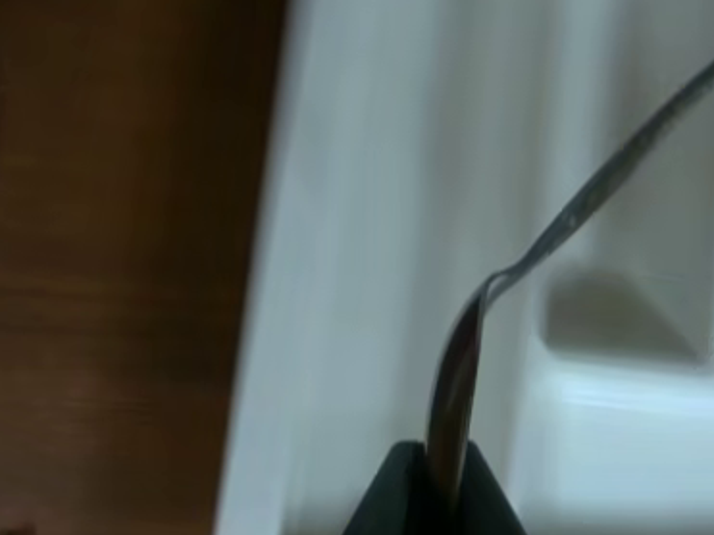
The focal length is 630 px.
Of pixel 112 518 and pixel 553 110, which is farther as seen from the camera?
pixel 553 110

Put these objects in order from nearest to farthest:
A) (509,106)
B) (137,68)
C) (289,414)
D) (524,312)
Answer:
(289,414), (524,312), (137,68), (509,106)

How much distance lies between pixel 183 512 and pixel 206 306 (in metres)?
0.073

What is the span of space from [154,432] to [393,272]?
0.104 metres

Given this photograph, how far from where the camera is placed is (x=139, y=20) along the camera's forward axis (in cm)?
23.9

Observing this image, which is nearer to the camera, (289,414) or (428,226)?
(289,414)

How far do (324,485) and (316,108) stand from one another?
0.457 ft

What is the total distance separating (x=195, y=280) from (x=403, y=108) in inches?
4.14

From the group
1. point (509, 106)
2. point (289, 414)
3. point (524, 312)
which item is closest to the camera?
point (289, 414)

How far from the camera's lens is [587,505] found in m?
0.260

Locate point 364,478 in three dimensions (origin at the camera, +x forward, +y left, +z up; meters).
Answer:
(0.245, -0.004, -0.081)

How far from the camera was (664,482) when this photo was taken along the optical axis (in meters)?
0.267

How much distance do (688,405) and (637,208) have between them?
0.093m

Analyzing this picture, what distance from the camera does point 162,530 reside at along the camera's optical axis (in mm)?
232

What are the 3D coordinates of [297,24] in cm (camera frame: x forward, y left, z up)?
(24.9, 2.3, 9.6)

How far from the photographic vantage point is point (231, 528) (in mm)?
187

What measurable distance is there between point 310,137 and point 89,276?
0.096 metres

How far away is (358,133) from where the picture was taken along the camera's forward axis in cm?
25.0

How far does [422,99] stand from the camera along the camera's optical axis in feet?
0.840

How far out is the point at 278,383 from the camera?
0.627ft

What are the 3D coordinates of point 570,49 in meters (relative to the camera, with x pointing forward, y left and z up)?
(0.269, -0.096, 0.099)

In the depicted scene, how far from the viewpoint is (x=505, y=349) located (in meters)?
0.219

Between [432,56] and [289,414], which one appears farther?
[432,56]
